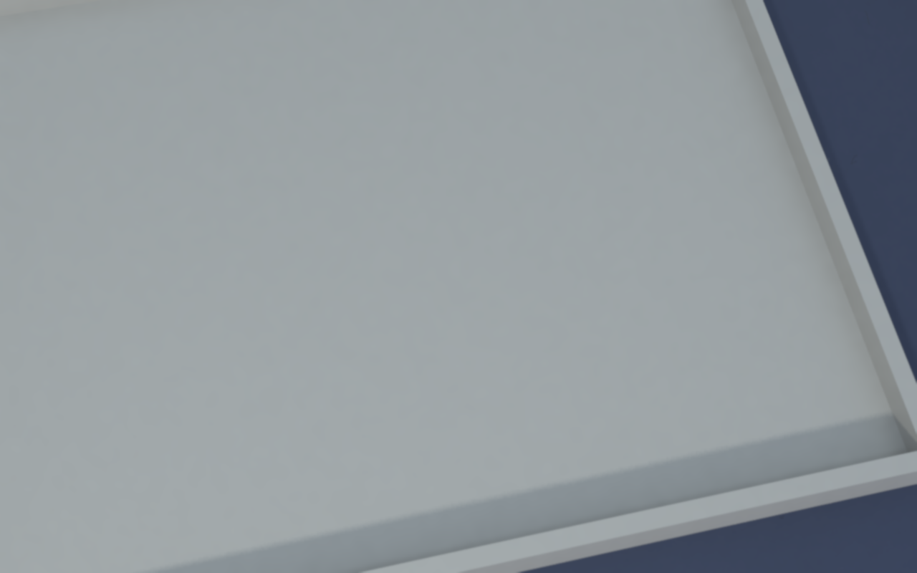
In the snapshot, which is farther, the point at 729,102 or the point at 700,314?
the point at 729,102

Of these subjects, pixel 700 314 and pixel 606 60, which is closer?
pixel 700 314

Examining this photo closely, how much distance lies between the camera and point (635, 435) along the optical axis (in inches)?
14.22

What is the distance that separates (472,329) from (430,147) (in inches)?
2.15

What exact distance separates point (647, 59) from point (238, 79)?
0.113 meters

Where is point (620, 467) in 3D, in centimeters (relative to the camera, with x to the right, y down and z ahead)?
(3.9, 4.4, 35.7)

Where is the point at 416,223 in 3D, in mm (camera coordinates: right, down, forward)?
(-11, -16, 385)

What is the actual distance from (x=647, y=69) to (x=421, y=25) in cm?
6.4

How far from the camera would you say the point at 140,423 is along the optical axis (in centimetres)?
35.7

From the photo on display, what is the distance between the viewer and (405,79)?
405mm

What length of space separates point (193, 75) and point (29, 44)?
46 millimetres

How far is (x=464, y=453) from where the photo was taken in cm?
35.7

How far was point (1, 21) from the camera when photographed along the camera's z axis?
407 millimetres

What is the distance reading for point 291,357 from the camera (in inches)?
14.42

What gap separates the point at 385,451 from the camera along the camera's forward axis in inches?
14.03

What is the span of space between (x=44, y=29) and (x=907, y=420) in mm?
250

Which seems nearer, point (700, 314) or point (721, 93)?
point (700, 314)

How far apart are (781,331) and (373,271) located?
105 mm

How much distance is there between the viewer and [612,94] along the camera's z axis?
40.5 centimetres

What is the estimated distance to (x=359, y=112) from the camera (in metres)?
0.399

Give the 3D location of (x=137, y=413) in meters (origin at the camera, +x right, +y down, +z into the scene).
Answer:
(-0.078, 0.031, 0.358)
